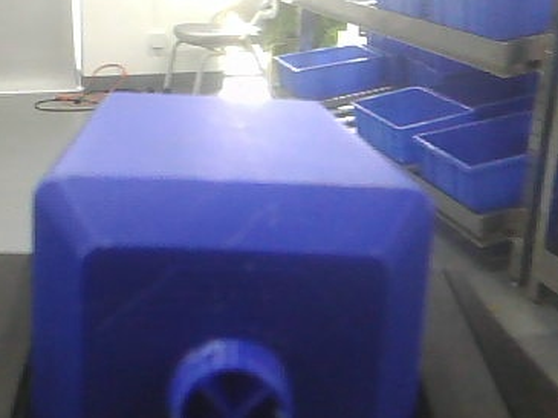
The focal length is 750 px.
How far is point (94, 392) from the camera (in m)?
0.08
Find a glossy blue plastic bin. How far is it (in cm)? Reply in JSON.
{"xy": [233, 250], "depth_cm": 7.6}
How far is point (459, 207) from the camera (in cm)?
233.1
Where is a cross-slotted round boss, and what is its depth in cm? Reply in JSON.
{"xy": [230, 388], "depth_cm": 7.7}
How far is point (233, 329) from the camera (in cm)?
7.8
